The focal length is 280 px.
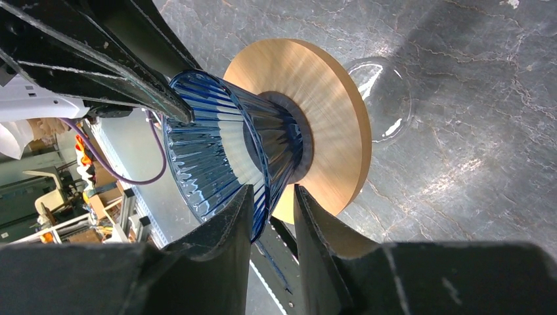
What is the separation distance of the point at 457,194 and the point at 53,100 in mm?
529

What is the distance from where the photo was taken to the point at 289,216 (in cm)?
19.4

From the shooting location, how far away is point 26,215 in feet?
14.087

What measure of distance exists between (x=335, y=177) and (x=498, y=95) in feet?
0.514

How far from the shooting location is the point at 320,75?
14.5cm

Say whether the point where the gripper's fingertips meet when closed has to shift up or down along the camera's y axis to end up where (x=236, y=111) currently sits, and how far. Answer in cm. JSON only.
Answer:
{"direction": "up", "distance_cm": 4.8}

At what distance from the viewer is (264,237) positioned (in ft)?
1.567

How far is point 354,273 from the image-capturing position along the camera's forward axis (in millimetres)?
46

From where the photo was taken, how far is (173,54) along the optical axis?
0.483ft

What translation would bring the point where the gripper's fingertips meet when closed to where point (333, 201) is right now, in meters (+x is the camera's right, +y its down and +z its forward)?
(0.034, 0.008, 0.015)

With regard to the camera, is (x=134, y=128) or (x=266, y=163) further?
(x=134, y=128)

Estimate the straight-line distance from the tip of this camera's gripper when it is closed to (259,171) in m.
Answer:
0.055

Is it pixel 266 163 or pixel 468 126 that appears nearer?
pixel 266 163

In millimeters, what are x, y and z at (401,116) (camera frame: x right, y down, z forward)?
(116, -39, 266)

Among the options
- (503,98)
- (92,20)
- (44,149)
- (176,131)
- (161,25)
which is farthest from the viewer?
(44,149)

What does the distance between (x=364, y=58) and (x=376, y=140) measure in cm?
8.2

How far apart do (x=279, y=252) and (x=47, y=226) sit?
4.862 m

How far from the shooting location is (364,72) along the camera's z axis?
27.6 centimetres

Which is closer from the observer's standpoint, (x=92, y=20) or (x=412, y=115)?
(x=92, y=20)

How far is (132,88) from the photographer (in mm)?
142

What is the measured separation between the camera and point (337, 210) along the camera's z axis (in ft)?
0.537

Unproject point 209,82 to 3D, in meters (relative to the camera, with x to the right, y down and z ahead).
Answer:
(-0.033, -0.038, 0.140)

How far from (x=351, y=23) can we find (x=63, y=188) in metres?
5.476

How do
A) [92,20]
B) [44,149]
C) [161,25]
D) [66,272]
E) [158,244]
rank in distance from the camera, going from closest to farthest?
1. [66,272]
2. [92,20]
3. [161,25]
4. [158,244]
5. [44,149]

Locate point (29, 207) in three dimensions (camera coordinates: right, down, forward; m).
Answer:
(-3.861, 0.774, 4.371)

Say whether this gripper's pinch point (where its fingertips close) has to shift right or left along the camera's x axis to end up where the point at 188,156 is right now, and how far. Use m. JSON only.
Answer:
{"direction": "left", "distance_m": 0.055}

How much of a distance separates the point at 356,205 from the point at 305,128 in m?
0.202
